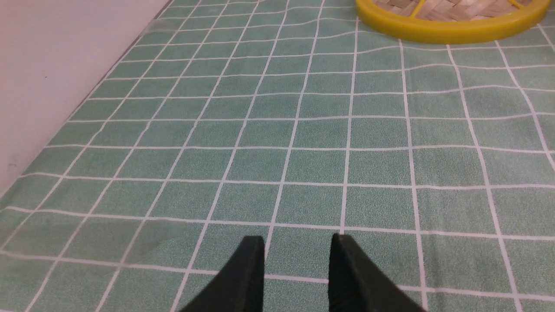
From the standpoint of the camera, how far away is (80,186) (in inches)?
12.99

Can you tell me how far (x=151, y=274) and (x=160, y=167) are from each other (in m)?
0.10

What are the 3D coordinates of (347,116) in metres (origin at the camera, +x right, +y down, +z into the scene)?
(0.060, -0.039, 0.350)

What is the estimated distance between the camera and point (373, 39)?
444 millimetres

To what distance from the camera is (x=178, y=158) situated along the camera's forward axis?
0.34 m

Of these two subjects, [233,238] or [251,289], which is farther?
[233,238]

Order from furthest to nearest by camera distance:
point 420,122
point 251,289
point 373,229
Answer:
point 420,122
point 373,229
point 251,289

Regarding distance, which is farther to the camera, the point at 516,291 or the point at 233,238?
the point at 233,238

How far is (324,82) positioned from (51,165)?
0.27m

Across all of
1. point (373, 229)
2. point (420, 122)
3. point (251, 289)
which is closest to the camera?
point (251, 289)

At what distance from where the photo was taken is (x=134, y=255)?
0.887 ft

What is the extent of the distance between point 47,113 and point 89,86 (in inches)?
2.70

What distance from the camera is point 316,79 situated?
40.1 centimetres

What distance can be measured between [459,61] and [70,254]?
381mm

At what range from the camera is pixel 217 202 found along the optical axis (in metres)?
0.30

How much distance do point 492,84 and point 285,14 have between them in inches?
11.08

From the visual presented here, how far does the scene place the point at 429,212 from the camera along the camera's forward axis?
264mm

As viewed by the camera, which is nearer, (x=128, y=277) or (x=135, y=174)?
(x=128, y=277)

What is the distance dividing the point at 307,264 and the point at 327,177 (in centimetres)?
7.7

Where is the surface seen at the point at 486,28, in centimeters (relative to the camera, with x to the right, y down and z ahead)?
(20.8, -13.3, 39.6)

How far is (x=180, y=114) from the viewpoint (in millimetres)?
389

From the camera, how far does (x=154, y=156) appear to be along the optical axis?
34.6cm

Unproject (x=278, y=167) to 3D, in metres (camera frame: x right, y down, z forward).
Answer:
(-0.001, 0.006, 0.314)
